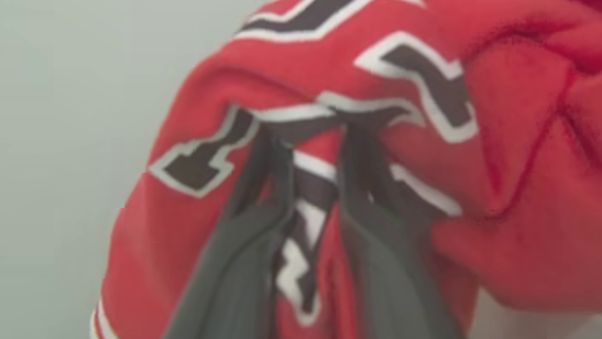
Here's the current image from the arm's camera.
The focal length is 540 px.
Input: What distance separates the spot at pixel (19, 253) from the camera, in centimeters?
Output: 47.1 cm
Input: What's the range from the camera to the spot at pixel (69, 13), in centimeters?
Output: 41.2 cm
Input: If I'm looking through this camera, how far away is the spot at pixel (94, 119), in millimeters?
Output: 451 mm
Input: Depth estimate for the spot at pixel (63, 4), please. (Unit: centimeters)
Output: 40.8 cm
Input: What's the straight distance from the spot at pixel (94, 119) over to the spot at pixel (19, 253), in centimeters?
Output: 12.9 cm
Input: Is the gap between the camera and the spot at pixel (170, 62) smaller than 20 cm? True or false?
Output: false
